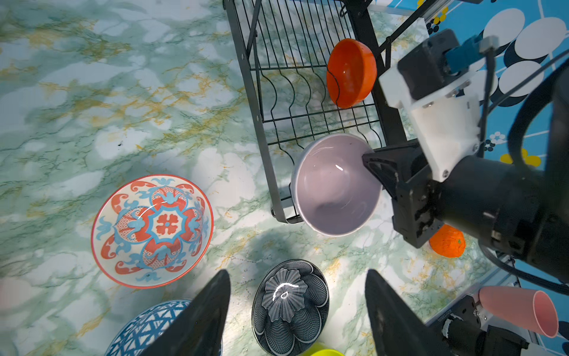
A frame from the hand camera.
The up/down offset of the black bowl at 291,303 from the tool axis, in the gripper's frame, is 24 centimeters down.
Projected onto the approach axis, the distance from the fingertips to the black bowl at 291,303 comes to 13 centimeters.
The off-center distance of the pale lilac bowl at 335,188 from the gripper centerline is 6 centimeters right.
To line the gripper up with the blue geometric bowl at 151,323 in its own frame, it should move 16 centimeters left and 15 centimeters down.
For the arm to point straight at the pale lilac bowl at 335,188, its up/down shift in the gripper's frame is 6 centimeters down.
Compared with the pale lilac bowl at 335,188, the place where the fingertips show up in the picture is lower.
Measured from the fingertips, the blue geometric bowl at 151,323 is 23 centimeters away.
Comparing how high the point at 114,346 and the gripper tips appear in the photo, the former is lower.
